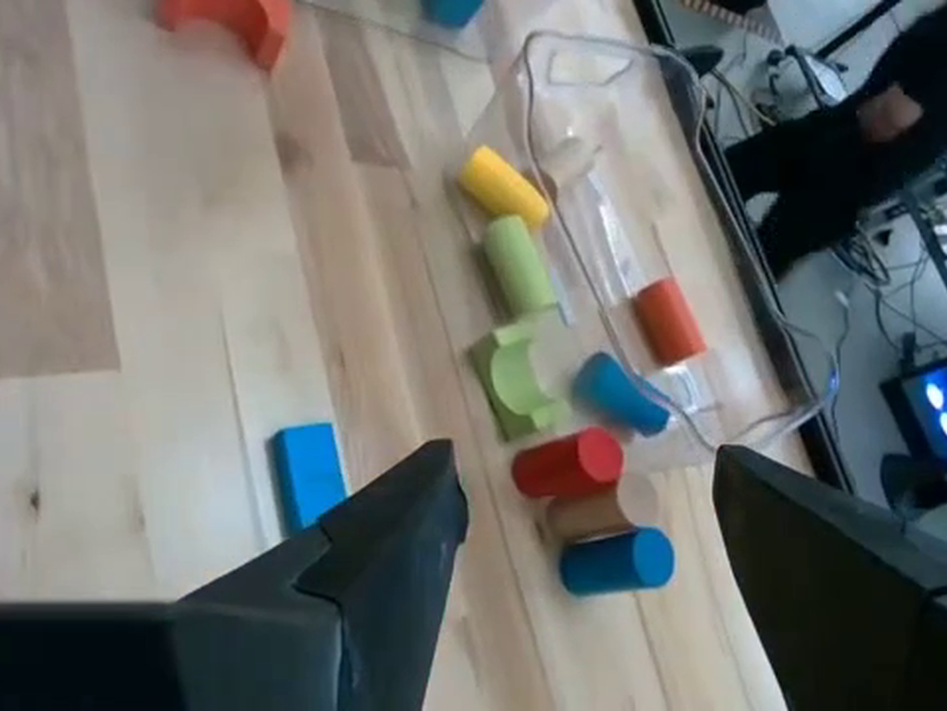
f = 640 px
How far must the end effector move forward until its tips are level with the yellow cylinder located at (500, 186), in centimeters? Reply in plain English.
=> The yellow cylinder located at (500, 186) lies ahead of the gripper tips, along the gripper axis, by 31.5 centimeters.
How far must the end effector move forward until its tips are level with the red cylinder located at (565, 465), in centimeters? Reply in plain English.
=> The red cylinder located at (565, 465) lies ahead of the gripper tips, along the gripper axis, by 19.7 centimeters.
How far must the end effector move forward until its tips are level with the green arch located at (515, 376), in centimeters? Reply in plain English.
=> The green arch located at (515, 376) lies ahead of the gripper tips, along the gripper axis, by 25.0 centimeters.
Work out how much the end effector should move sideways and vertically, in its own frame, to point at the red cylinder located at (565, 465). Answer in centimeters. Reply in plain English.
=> In gripper coordinates, pointing the fingers straight at the red cylinder located at (565, 465) calls for a shift of 0.5 centimeters to the right and 11.3 centimeters down.
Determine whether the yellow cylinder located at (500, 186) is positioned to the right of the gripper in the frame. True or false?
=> False
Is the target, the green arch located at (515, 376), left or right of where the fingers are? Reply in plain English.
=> To reach the green arch located at (515, 376), the hand has to go left.
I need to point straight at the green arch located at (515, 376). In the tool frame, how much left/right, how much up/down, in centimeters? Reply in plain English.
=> In the gripper frame, pointing the fingers straight at the green arch located at (515, 376) calls for a shift of 2.2 centimeters to the left and 8.4 centimeters down.
